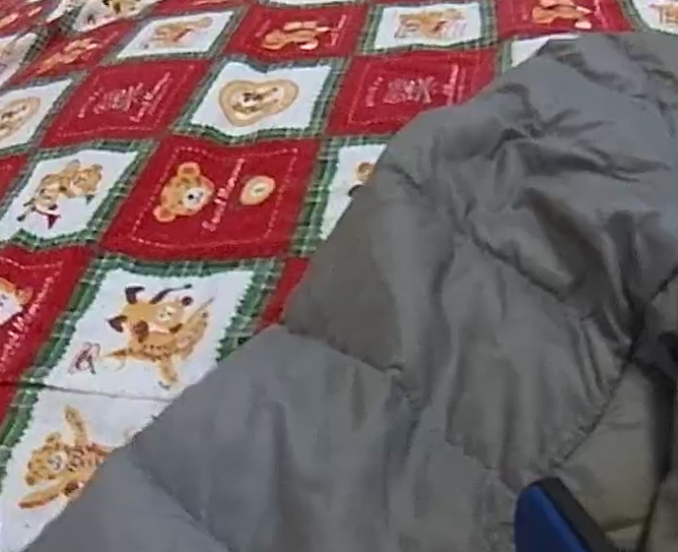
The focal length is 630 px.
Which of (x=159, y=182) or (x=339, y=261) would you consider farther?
(x=159, y=182)

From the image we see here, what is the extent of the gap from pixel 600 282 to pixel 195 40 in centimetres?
36.9

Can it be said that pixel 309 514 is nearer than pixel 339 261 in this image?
Yes

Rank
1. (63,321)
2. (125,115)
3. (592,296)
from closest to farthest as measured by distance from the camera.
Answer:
(592,296) < (63,321) < (125,115)

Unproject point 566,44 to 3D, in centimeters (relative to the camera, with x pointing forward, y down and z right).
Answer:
(28.1, -11.4, 11.5)

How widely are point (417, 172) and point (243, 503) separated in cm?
13.1

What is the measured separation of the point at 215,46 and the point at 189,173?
0.512ft

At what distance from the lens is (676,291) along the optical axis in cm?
16.6

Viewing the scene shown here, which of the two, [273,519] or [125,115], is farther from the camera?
[125,115]

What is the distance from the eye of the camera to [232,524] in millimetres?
168

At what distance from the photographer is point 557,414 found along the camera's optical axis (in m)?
0.172

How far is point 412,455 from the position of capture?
17.1 cm

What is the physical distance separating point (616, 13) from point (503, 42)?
101 millimetres

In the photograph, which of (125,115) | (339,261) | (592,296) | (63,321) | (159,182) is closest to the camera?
(592,296)

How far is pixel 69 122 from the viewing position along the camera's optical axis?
390 millimetres

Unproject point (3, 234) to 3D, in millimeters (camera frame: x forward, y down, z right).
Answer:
(317, -25, -188)

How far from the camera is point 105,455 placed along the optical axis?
21.1 centimetres

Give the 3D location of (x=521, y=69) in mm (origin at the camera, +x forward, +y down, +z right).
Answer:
(266, -93, 85)

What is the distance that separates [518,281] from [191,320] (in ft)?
0.438

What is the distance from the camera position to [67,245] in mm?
297

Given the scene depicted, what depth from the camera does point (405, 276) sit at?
20.3cm

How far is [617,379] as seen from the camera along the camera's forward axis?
177 mm

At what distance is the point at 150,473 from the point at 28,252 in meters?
0.172
